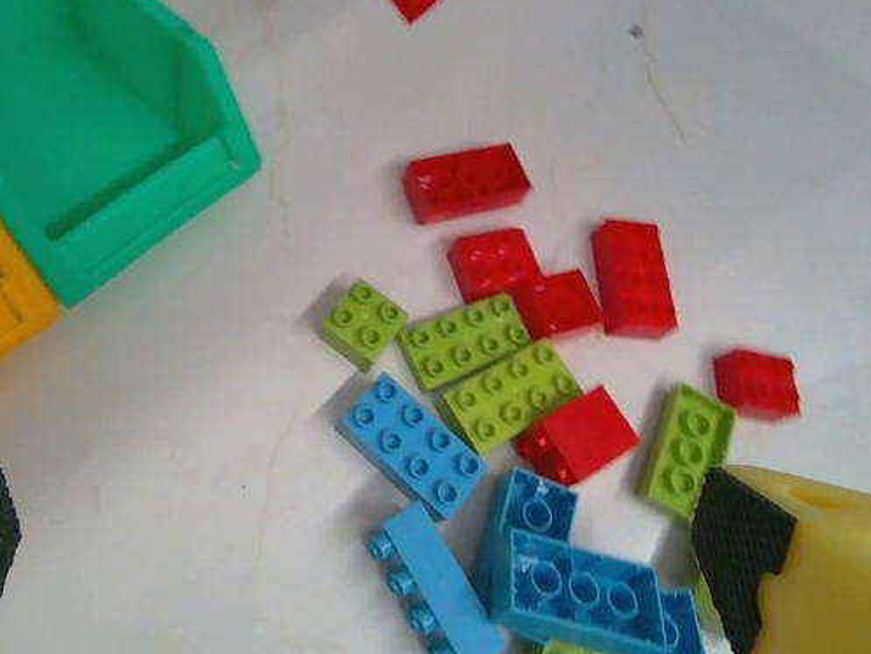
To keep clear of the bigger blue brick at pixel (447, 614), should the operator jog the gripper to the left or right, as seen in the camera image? left
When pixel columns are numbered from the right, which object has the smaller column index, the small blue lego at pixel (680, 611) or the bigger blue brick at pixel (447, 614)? the small blue lego
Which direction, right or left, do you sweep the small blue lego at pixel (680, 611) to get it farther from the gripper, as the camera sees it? right
